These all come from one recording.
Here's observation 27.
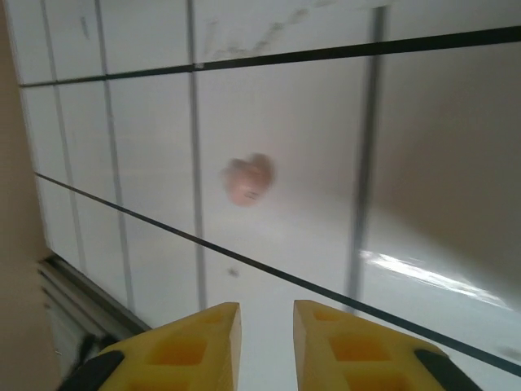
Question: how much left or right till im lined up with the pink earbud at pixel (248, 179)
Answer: Left 0.3 inches

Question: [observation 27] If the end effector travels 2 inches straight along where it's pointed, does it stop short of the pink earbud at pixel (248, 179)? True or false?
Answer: True

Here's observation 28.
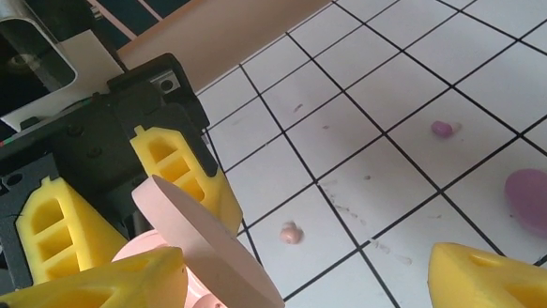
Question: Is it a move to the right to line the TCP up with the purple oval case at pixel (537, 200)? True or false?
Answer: True

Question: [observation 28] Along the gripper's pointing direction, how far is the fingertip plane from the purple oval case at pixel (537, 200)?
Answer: Roughly 7.2 inches

